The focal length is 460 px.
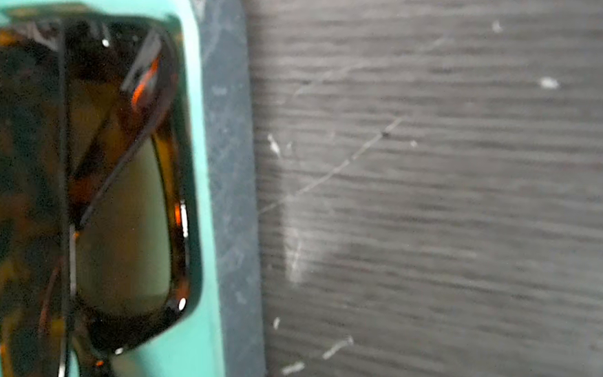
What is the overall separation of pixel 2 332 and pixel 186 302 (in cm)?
4.3

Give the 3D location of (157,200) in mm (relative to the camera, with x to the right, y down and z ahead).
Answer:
(-28, 2, 88)

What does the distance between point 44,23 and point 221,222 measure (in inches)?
1.94

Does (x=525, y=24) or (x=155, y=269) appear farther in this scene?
(x=155, y=269)

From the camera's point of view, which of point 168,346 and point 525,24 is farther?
point 168,346

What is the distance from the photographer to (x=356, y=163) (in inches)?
3.23

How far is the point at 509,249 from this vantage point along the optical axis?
0.08 meters

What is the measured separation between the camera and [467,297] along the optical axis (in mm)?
83

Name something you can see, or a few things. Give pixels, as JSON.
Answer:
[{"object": "glasses case", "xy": [233, 196]}]

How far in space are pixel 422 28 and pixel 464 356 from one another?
0.05 m

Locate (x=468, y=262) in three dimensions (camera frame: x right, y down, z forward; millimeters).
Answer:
(27, 11, 81)

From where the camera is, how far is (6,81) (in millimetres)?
87

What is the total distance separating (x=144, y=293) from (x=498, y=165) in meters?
0.07

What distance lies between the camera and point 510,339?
0.08 m

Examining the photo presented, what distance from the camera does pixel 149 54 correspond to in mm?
79

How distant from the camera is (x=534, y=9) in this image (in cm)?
6.8

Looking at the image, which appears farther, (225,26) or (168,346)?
(168,346)

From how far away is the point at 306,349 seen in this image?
9.5 centimetres
